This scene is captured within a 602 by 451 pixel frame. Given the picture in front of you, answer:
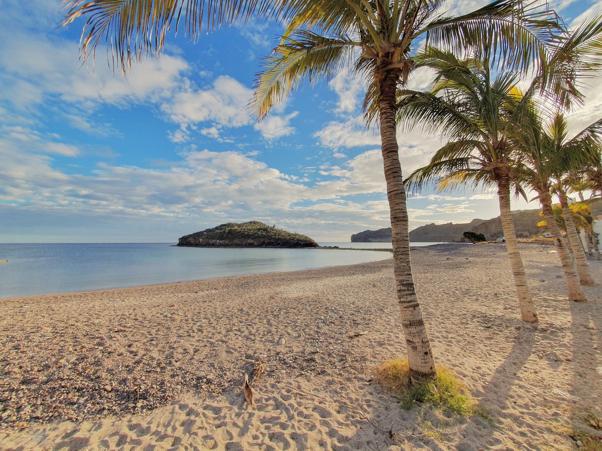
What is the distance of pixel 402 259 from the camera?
11.3 ft

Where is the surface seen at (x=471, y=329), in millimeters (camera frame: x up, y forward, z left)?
(-2417, 5938, -3955)

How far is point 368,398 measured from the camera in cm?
344

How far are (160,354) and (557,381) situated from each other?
6.47 meters

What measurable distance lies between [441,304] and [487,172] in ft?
14.2

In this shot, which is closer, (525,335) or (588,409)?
(588,409)

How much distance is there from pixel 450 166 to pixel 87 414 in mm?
8358

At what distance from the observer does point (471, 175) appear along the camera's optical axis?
7309 millimetres

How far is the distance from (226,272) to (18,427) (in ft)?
67.4

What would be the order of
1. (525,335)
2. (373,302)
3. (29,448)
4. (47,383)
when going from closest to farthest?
(29,448), (47,383), (525,335), (373,302)

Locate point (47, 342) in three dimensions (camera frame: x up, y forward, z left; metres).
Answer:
(-2.51, 5.49, 5.44)

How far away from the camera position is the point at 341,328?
21.1ft

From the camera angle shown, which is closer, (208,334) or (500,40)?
(500,40)

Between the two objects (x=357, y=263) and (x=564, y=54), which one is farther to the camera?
(x=357, y=263)

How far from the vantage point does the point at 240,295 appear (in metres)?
11.2

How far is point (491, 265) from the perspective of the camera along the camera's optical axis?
59.1 ft

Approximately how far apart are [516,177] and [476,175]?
1.08 m

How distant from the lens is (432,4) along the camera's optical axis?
3.87m

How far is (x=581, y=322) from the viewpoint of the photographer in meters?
5.81

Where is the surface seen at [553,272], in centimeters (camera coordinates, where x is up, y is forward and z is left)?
(-243, 1309, -1291)

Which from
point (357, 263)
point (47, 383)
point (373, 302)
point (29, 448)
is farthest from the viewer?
point (357, 263)

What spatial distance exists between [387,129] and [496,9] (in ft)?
8.60

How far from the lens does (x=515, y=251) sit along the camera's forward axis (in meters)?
5.43
